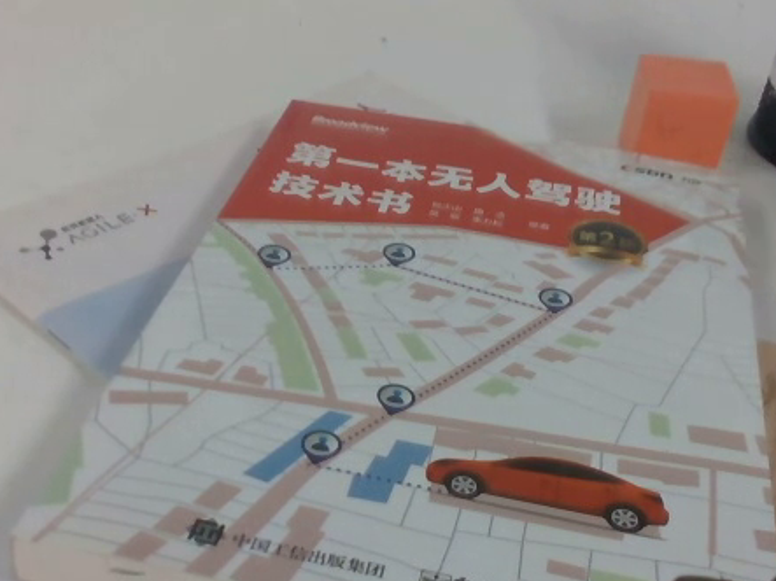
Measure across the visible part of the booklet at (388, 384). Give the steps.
Real size ≈ 18.7 cm
Opposite edges: (148, 326), (768, 477)
Size in the image = √((768 - 148)² + (477 - 326)²) = 638 px
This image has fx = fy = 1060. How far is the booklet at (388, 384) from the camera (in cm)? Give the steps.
Depth = focal length · real size / size in the image = 1060 · 18.7 / 638 = 31.1 cm
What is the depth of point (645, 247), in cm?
37.7
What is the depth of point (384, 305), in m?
0.351
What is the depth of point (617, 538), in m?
0.266
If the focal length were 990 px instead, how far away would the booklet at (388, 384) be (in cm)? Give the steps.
Depth = focal length · real size / size in the image = 990 · 18.7 / 638 = 29.0 cm
